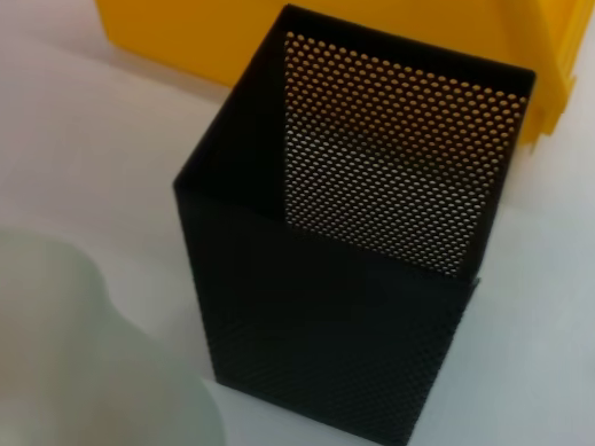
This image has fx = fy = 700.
Need the pen holder near [347, 282]'s length. (Unit: m)
0.126
How much is the width of the pen holder near [347, 282]? (Unit: m)
0.070
